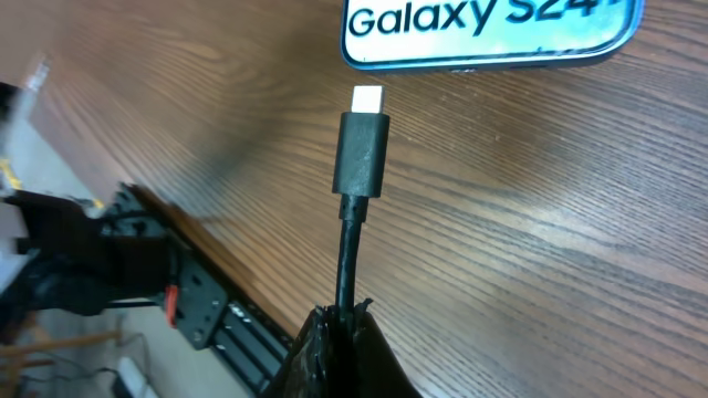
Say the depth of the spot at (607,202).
9 inches
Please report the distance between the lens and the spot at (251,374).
13 inches
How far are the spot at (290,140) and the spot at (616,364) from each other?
12 inches
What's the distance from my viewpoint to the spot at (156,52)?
20 inches
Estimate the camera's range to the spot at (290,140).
14 inches
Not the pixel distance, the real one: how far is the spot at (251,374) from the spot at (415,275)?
7 inches
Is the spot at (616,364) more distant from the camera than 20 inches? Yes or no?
No
